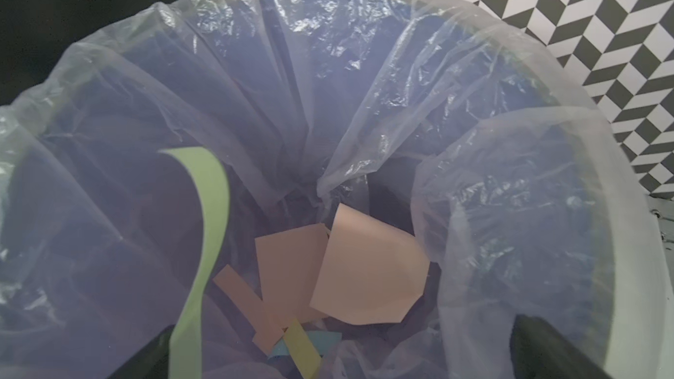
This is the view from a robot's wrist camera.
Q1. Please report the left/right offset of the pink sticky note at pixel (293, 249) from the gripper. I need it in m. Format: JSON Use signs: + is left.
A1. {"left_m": 0.03}

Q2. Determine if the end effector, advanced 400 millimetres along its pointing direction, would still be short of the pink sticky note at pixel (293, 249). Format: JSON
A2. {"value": false}

